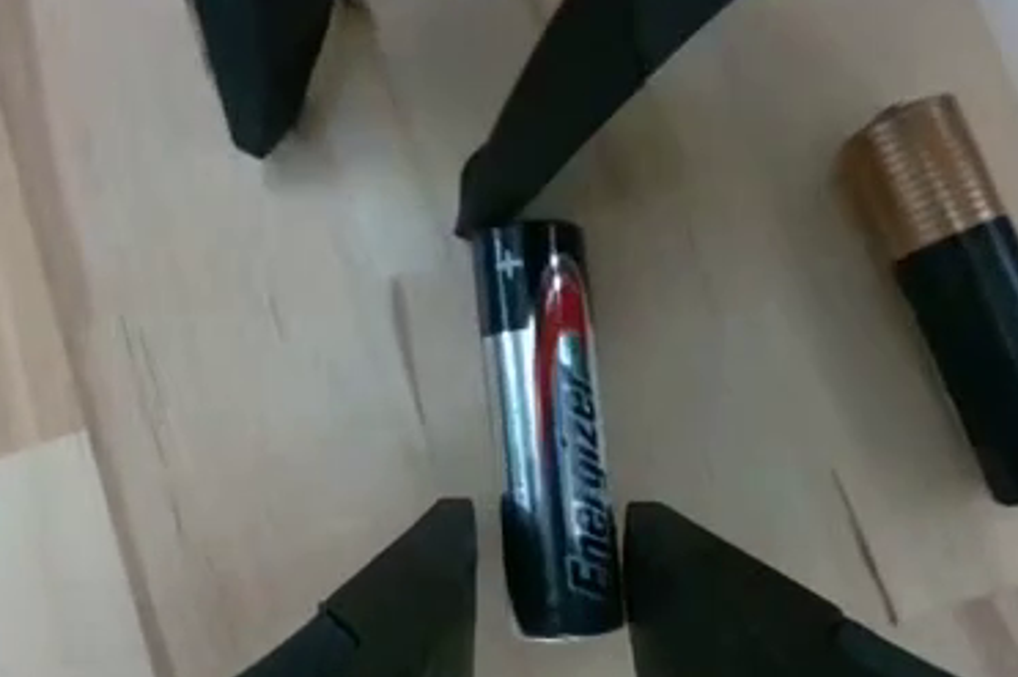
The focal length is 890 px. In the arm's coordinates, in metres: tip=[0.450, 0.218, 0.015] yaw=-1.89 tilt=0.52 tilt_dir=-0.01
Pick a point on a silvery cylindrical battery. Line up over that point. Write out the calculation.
Silvery cylindrical battery: pixel (533, 302)
Spot straight below the gripper: (548, 533)
Error right in the image ≈ -0.001 m
Error up in the image ≈ 0.027 m
Image right, in the arm's axes = (cos(yaw), sin(yaw)) = (cos(-1.89), sin(-1.89)) = (-0.314, -0.949)
Image up, in the arm's axes = (-sin(yaw), cos(yaw)) = (0.949, -0.314)
Move = error right × image right + error up × image up = -0.001 × (-0.314, -0.949) + 0.027 × (0.949, -0.314) = (0.026, -0.008) m
New position = tip + move = (0.450, 0.218) + (0.026, -0.008) = (0.476, 0.210) m
Distance to move = √(0.026² + (-0.008)²) = 0.027 m
Lined up already (within 0.02 m)? 0.027 ≥ 0.02, so no
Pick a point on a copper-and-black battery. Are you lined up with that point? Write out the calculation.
Copper-and-black battery: pixel (926, 193)
Spot straight below the gripper: (548, 533)
Error right in the image ≈ 0.046 m
Error up in the image ≈ 0.040 m
Image right, in the arm's axes = (cos(yaw), sin(yaw)) = (cos(-1.89), sin(-1.89)) = (-0.314, -0.949)
Image up, in the arm's axes = (-sin(yaw), cos(yaw)) = (0.949, -0.314)
Move = error right × image right + error up × image up = 0.046 × (-0.314, -0.949) + 0.040 × (0.949, -0.314) = (0.024, -0.056) m
New position = tip + move = (0.450, 0.218) + (0.024, -0.056) = (0.474, 0.162) m
Distance to move = √(0.024² + (-0.056)²) = 0.061 m
Lined up (within 0.02 m)? 0.061 ≥ 0.02, so no
